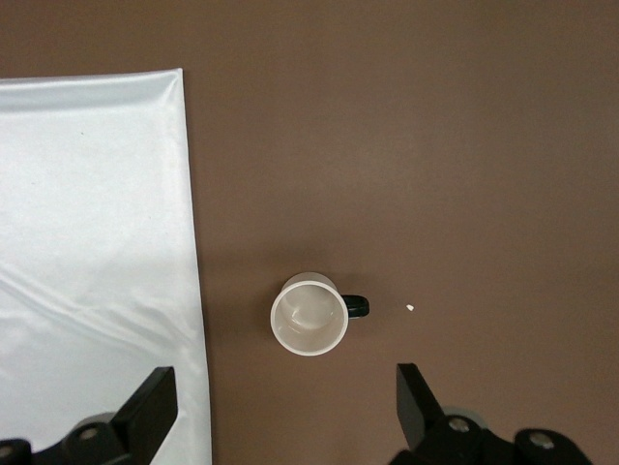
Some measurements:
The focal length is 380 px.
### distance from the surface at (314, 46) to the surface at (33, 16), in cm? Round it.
39

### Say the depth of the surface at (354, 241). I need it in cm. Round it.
54

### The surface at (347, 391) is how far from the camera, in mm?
558

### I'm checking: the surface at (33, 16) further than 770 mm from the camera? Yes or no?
no

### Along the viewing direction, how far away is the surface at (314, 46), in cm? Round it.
52

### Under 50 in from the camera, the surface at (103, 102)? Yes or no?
yes

